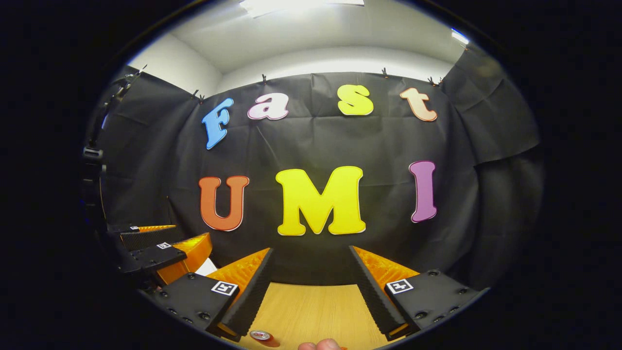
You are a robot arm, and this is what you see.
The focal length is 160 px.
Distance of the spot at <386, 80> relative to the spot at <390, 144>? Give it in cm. 64.4 cm
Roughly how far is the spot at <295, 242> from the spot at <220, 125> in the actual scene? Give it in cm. 83.0 cm
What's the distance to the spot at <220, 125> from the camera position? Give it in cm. 75.9 cm
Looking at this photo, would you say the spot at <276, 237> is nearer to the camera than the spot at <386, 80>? yes
